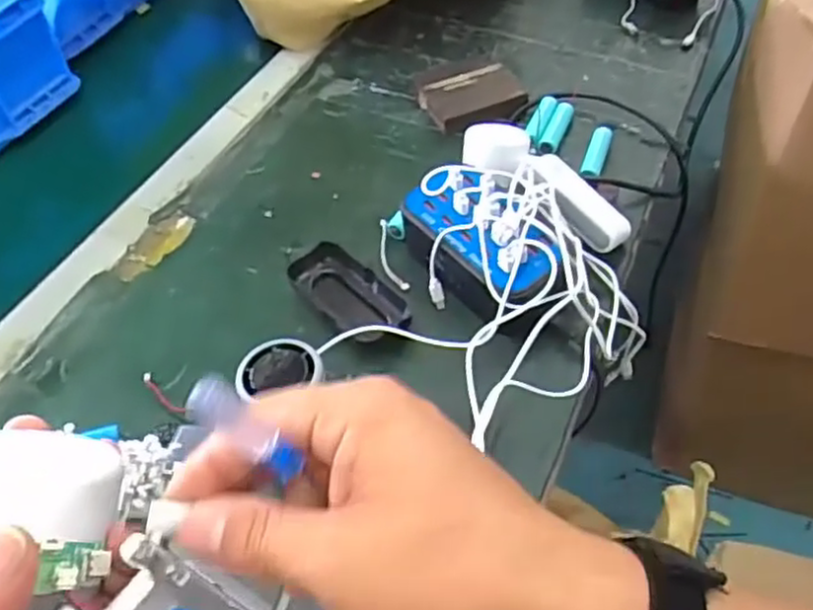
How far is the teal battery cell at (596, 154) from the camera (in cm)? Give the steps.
Endpoints: (606, 126), (588, 177)
True span ≈ 5.2 cm
Span in the image = √((606 - 588)² + (177 - 126)²) = 54 px
Focal length ≈ 720 px
Depth = focal length · true span / span in the image = 720 · 5.2 / 54 = 69.3 cm
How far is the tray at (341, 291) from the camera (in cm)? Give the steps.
Endpoints: (310, 250), (404, 328)
True span ≈ 9.9 cm
Span in the image = √((404 - 310)² + (328 - 250)²) = 122 px
Depth = focal length · true span / span in the image = 720 · 9.9 / 122 = 58.4 cm
